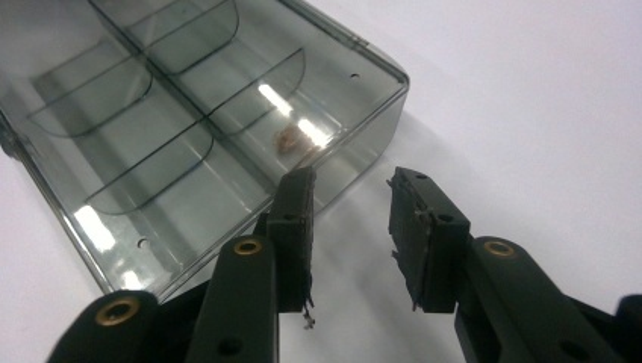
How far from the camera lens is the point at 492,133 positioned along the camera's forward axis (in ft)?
0.556

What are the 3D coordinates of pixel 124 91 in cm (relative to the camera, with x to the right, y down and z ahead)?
(-11.1, -5.1, 18.5)

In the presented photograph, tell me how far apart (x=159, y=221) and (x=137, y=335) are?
0.109 m

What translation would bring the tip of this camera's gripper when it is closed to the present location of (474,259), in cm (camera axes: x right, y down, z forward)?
(2.3, 0.9, -4.5)

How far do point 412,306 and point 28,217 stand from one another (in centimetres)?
18.1

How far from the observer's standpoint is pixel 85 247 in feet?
0.487

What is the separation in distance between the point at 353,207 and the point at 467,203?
53 millimetres

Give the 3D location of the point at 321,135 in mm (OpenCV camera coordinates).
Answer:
(1, -24, 171)

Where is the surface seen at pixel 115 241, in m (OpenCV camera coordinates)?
(-0.093, 0.027, 0.149)

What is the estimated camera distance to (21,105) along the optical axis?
18.4cm

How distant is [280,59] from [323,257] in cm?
12.1

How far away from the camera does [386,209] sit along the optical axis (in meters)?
0.152

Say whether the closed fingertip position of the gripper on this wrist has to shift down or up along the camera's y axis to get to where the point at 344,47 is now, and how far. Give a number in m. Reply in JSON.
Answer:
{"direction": "up", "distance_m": 0.062}

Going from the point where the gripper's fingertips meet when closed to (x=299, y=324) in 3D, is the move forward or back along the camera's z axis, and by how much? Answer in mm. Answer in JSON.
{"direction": "forward", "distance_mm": 19}

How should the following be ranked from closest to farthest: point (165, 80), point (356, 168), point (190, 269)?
1. point (190, 269)
2. point (356, 168)
3. point (165, 80)

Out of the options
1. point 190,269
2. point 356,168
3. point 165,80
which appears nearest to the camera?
point 190,269

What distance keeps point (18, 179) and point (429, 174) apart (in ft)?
0.676

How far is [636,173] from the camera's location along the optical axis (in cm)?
15.7

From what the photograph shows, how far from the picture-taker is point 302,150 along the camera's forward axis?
16.7 cm

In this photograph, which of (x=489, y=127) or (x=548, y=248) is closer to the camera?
(x=548, y=248)

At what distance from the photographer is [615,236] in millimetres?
144

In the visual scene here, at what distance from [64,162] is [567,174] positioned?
0.820 ft

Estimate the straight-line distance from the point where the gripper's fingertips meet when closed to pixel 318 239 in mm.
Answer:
41

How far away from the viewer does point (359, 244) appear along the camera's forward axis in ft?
0.477

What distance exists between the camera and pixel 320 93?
7.24 inches

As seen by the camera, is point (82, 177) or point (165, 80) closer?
point (82, 177)
